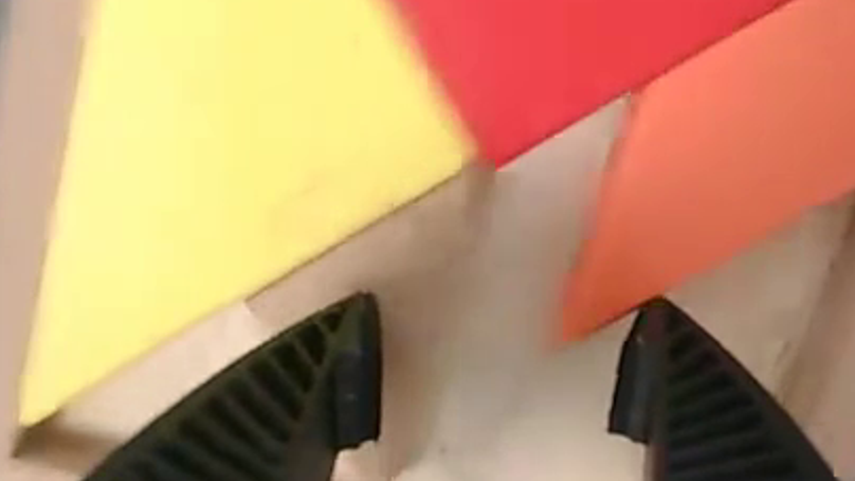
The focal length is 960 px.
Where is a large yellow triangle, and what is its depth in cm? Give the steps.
Location: (261, 113)
Edge pixels: (87, 40), (443, 103)
Apparent size = sqrt((443 - 87)^2 + (103 - 40)^2) = 362 px
True size: about 4.9 cm
Depth = focal length * true size / apparent size = 960 * 4.9 / 362 = 13.0 cm
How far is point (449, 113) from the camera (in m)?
0.130
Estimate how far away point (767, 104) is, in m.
0.125
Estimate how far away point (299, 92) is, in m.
0.133
